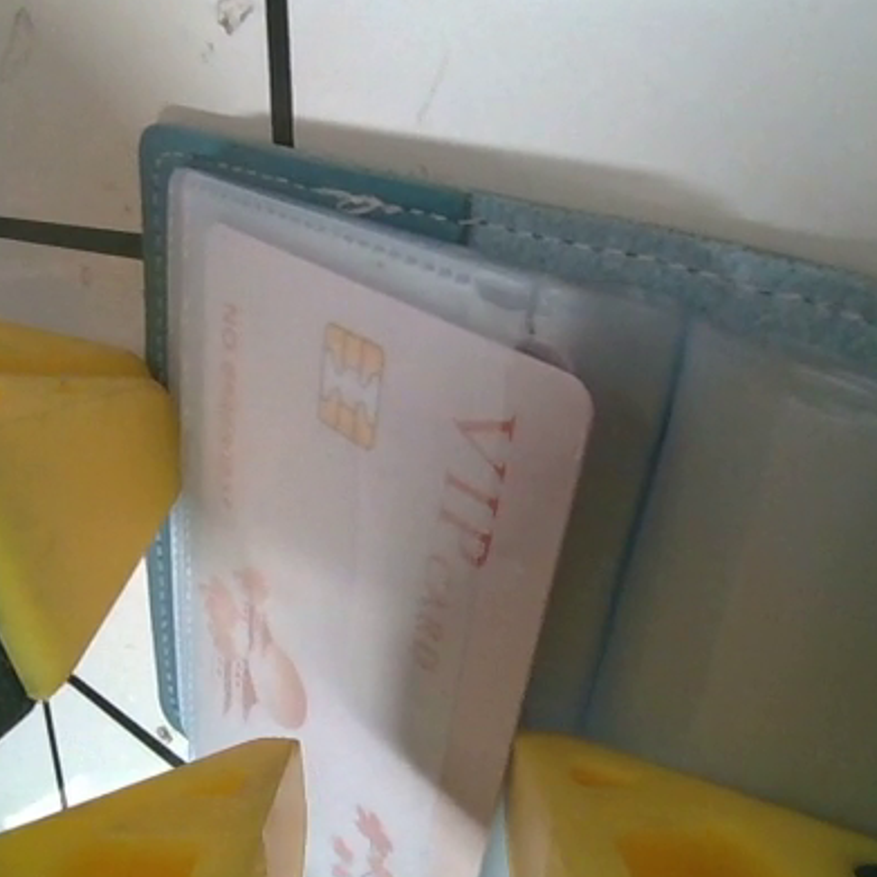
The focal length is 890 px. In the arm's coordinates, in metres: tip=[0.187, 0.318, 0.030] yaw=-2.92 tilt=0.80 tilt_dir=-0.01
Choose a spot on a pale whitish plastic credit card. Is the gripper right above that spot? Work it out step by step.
Pale whitish plastic credit card: at (384, 490)
Spot straight below the gripper: (438, 755)
Gap right in the picture ≈ -0.008 m
Gap up in the picture ≈ 0.029 m
Picture right, in the arm's axes = (cos(yaw), sin(yaw)) = (cos(-2.92), sin(-2.92)) = (-0.976, -0.220)
Picture up, in the arm's axes = (-sin(yaw), cos(yaw)) = (0.220, -0.976)
Move = gap right × picture right + gap up × picture up = -0.008 × (-0.976, -0.220) + 0.029 × (0.220, -0.976) = (0.014, -0.027) m
Goal = tip + move = (0.187, 0.318) + (0.014, -0.027) = (0.201, 0.291) m
Length of the move = √(0.014² + (-0.027)²) = 0.030 m
Lined up (within 0.02 m)? 0.030 ≥ 0.02, so no
